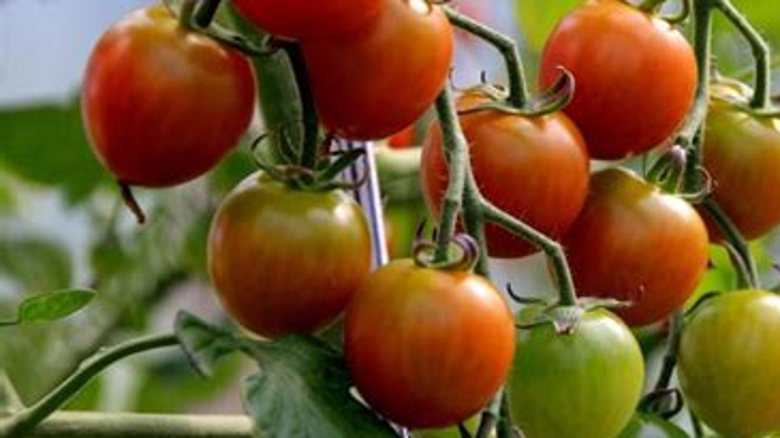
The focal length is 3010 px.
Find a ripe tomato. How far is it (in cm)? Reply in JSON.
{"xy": [163, 99], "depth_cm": 58.2}
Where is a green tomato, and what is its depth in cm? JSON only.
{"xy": [575, 383], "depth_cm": 61.9}
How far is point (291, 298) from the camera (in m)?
0.60
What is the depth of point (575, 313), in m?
0.62
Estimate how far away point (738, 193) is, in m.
0.67
